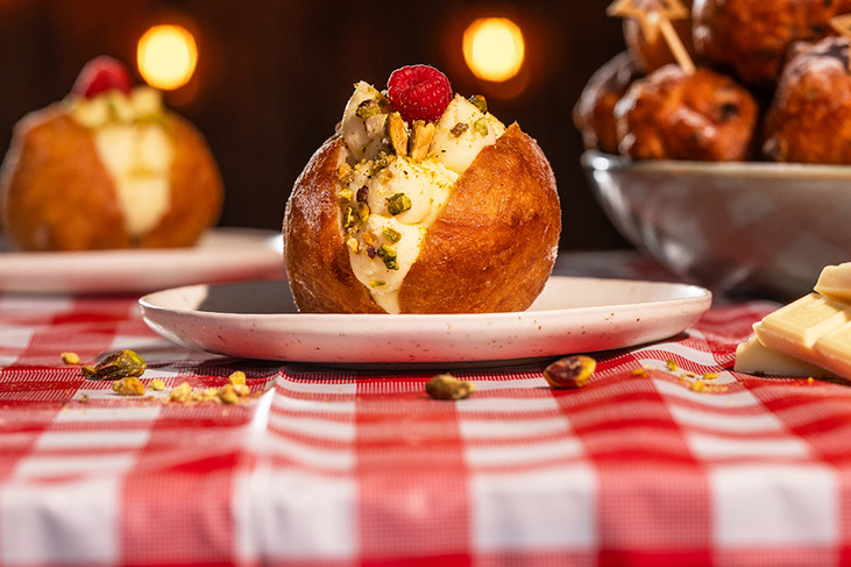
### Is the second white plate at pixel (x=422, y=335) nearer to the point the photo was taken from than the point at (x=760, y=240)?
Yes

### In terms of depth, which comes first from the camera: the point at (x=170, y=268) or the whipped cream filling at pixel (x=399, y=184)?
Pretty sure it's the whipped cream filling at pixel (x=399, y=184).

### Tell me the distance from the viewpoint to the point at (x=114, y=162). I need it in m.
Estimated at 0.829 m.

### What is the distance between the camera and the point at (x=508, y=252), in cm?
Somewhere near 54.5 cm.

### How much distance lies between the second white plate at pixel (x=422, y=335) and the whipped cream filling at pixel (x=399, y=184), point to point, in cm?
5.2 cm or so.

